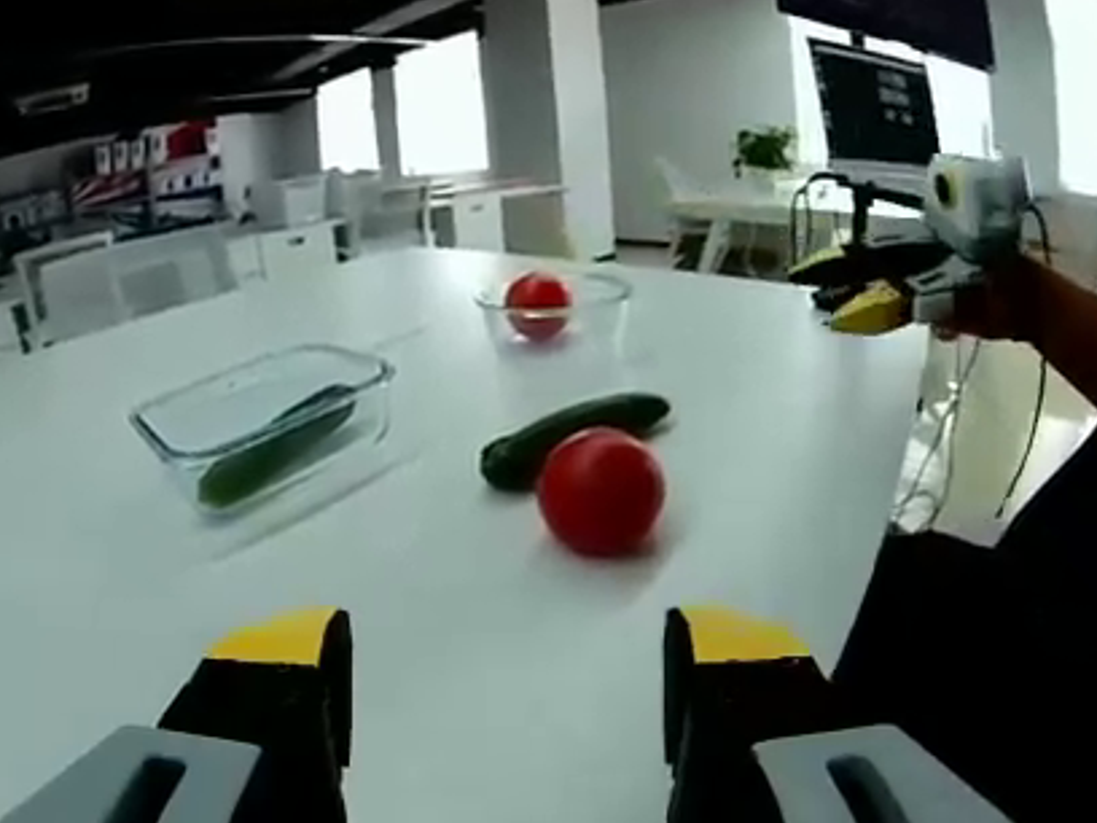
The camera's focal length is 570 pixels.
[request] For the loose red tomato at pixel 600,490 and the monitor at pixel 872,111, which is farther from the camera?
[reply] the monitor
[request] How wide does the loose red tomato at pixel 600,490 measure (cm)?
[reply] 7.0cm
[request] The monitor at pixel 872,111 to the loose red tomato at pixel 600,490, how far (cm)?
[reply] 94.5cm
